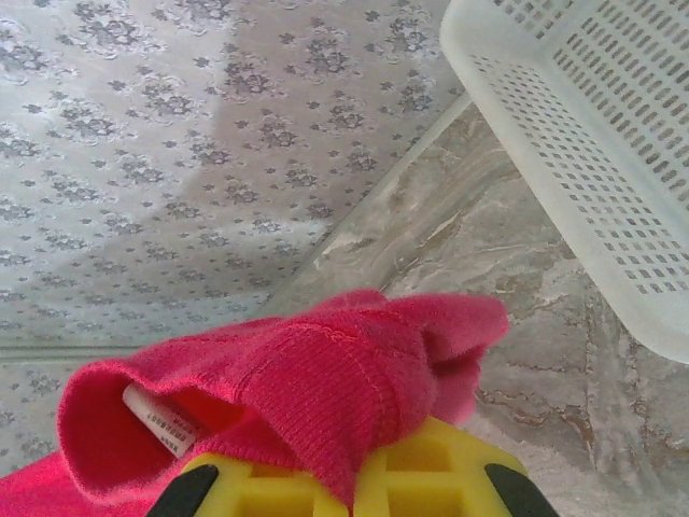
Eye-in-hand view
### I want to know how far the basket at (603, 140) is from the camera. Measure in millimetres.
About 346 millimetres from the camera.

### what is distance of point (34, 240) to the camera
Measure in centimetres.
Estimated at 57.5 centimetres.

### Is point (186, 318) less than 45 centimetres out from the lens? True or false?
false

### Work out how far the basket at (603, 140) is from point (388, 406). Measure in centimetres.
About 36.7 centimetres apart.

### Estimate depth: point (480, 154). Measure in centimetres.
Somewhere near 46.1 centimetres.

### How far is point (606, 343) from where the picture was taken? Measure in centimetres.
It's 33.7 centimetres away.

